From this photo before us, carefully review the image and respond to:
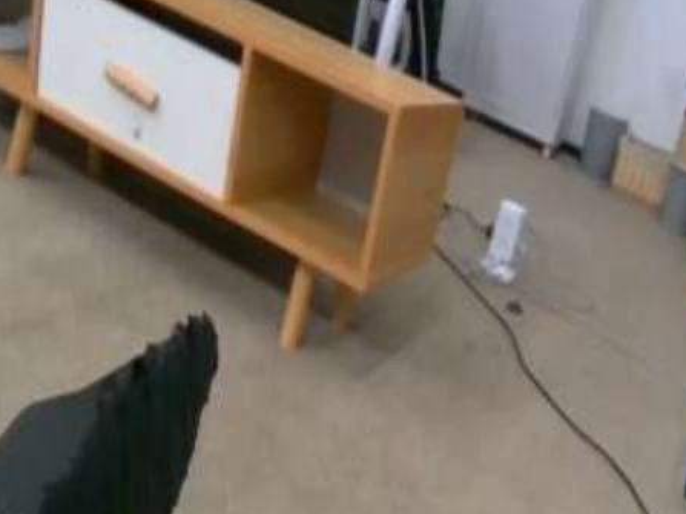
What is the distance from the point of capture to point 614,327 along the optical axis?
80.19 inches

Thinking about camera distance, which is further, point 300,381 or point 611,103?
point 611,103

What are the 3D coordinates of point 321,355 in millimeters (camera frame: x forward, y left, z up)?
(1433, 35, -141)

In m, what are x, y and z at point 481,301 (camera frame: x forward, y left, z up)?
(1.903, -0.359, -0.087)

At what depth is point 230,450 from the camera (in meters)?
1.119

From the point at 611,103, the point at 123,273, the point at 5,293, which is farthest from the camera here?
the point at 611,103

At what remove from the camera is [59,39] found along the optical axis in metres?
1.586

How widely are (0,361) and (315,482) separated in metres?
0.467

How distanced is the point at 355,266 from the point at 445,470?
1.043ft

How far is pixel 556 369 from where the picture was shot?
1683 millimetres

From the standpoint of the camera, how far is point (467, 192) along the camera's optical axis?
2.785 metres

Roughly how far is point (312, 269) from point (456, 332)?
0.437 metres

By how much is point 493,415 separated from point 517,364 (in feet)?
0.830

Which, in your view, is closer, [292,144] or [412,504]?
[412,504]

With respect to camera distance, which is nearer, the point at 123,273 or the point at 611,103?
the point at 123,273

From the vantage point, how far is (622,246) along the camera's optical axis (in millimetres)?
2854

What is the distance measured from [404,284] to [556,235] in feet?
3.435

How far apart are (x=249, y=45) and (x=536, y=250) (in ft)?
4.468

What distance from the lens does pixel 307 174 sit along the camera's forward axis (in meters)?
1.632

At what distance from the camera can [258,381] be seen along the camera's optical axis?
4.233 feet

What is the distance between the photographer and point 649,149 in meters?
3.841

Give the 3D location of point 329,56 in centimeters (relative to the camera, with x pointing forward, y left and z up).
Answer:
(144.7, 1.8, 27.8)

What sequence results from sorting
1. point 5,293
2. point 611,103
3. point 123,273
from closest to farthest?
point 5,293 < point 123,273 < point 611,103
